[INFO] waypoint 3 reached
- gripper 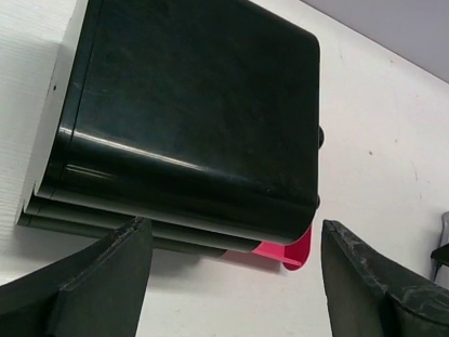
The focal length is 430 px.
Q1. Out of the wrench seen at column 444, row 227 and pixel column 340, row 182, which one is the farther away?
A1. Measured from the camera, the farther of the wrench seen at column 444, row 227 and pixel column 340, row 182 is the wrench seen at column 444, row 227.

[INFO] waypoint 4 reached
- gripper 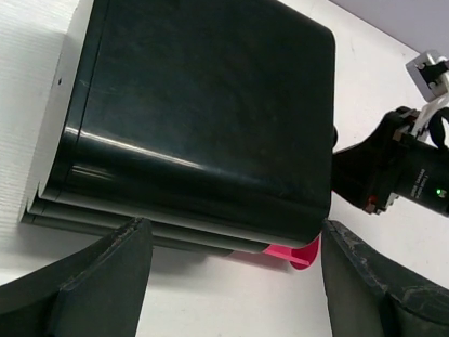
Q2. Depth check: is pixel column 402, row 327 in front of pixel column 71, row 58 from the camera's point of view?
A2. Yes.

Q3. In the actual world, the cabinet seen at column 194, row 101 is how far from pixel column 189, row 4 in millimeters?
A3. A straight line from the cabinet seen at column 194, row 101 to pixel column 189, row 4 would be 67 millimetres long.

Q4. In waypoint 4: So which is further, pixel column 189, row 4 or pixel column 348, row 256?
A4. Comparing pixel column 348, row 256 and pixel column 189, row 4, the more distant object is pixel column 189, row 4.

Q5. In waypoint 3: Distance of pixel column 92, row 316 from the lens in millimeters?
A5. The distance from the camera to pixel column 92, row 316 comes out to 96 millimetres.

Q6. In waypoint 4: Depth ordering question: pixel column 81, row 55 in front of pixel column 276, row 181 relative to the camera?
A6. Yes.

